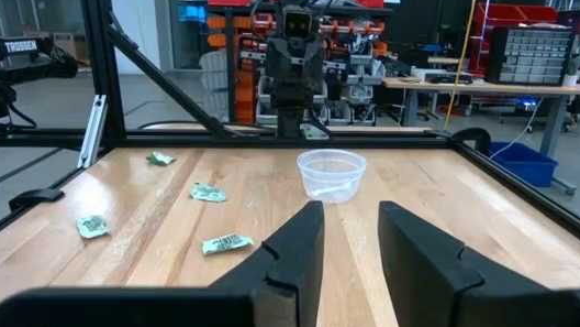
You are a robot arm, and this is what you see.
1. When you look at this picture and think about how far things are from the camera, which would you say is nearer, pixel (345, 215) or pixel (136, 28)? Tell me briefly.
Pixel (345, 215) is nearer the lens.
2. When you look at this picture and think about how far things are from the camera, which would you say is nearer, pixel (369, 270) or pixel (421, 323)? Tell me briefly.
Pixel (421, 323) is nearer the lens.
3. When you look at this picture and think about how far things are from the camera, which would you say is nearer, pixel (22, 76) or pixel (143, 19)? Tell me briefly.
Pixel (22, 76) is nearer the lens.
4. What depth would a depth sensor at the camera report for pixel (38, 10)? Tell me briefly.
Its depth is about 195.0 inches.
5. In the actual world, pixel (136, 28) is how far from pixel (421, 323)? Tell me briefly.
It's about 222.4 inches.
